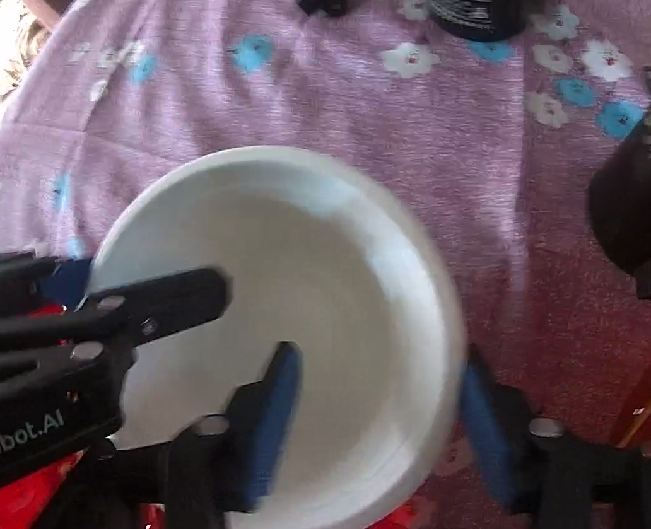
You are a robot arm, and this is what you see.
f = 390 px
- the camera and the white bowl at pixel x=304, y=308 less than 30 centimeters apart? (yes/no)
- Yes
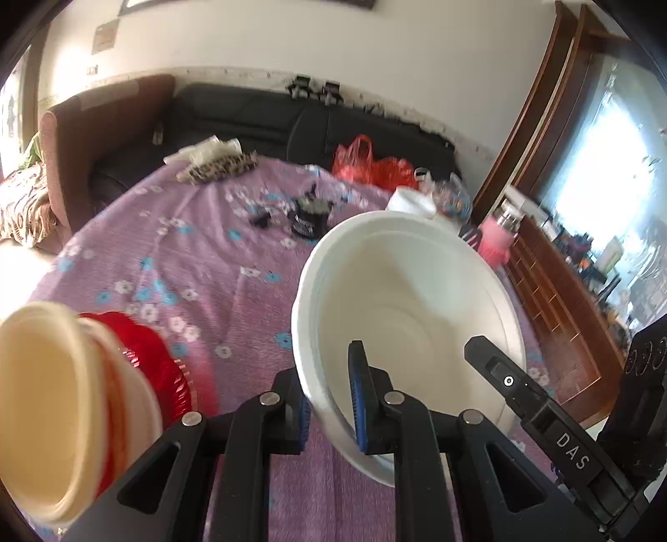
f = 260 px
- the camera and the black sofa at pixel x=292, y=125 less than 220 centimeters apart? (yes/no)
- Yes
